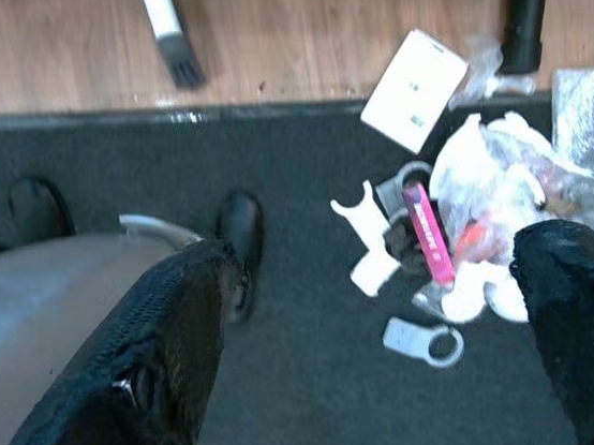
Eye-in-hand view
With the gripper opened to 200mm, will the white card seen at (404, 107) fit between the fingers? (yes/no) Yes.
Check the length of the white card seen at (404, 107). Tell me briefly. around 153mm
What distance separates the white card seen at (404, 107) from the camera? Answer in a sentence. It's 633mm away.
